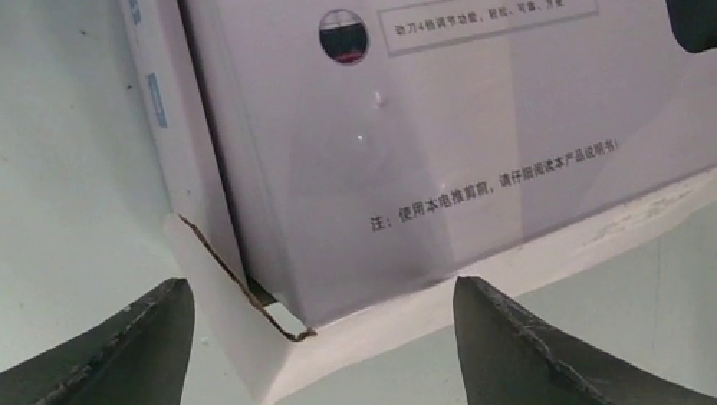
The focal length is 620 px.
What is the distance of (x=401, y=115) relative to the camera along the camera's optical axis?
150 millimetres

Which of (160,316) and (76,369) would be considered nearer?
(76,369)

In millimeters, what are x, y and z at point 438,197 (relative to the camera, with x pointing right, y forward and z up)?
(20, 154, 1)

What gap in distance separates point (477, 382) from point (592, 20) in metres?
0.113

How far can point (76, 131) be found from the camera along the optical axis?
0.198 meters

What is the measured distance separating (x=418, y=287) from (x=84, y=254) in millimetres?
119

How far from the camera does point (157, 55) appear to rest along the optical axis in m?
0.160

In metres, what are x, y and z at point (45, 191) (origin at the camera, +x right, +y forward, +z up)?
(-0.102, 0.195, 0.003)

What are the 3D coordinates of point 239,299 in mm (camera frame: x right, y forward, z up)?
(-30, 153, -24)

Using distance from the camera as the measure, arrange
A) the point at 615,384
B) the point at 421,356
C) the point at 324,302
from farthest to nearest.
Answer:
the point at 421,356, the point at 324,302, the point at 615,384

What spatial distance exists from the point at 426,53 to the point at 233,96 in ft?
0.162

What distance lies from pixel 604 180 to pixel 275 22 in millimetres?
104

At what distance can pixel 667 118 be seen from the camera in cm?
19.3

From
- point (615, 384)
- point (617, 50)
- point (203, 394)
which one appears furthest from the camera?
point (203, 394)

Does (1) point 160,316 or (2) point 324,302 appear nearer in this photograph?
(1) point 160,316

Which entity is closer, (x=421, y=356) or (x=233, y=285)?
(x=233, y=285)

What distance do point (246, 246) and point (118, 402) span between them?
0.061m

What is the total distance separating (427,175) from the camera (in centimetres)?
15.3

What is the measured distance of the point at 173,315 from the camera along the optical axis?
0.126m

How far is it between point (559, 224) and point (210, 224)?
0.308 feet

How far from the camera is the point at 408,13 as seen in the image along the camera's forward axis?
0.153 meters

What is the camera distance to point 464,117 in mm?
159

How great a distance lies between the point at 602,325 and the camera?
0.335 m
